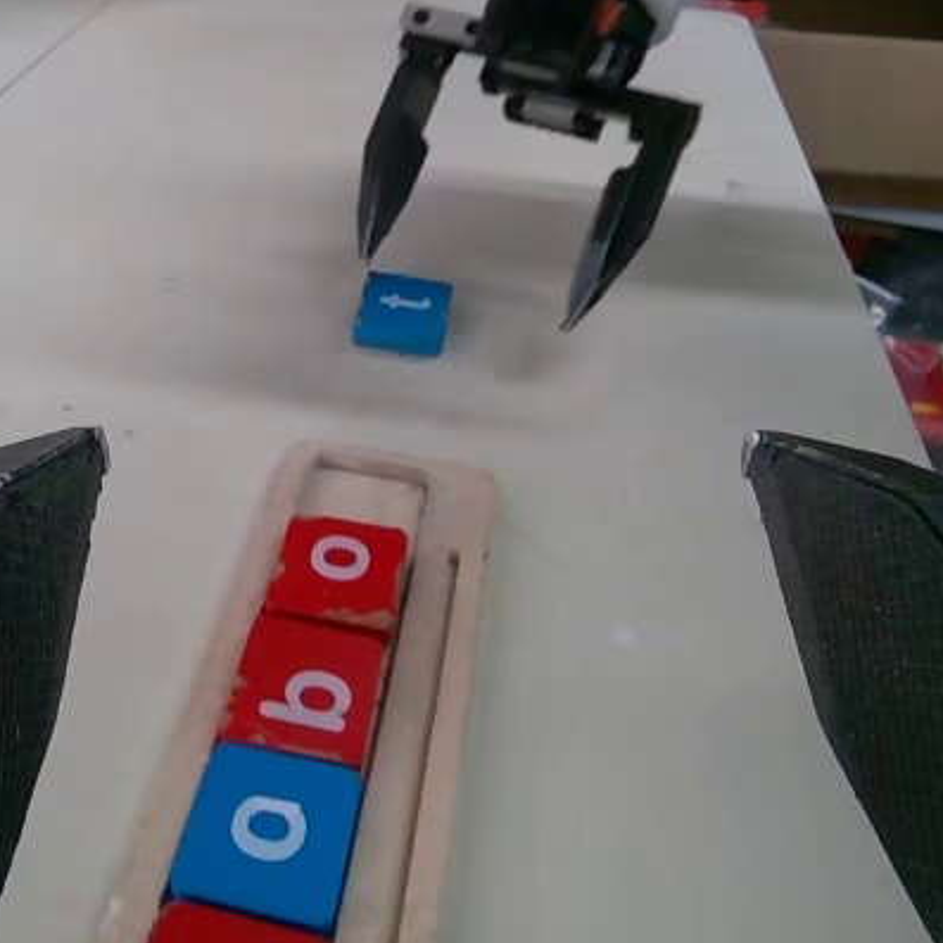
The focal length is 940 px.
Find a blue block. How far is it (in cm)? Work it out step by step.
Position in the image: (264, 849)
Endpoints: (192, 815), (349, 853)
Span in the image = sqrt((349 - 192)**2 + (853 - 815)**2) = 162 px
True span ~ 3.0 cm
Depth = focal length * true span / span in the image = 940 * 3.0 / 162 = 17.4 cm
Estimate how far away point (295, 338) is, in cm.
30.3
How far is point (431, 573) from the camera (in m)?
0.229
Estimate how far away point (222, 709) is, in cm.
19.6
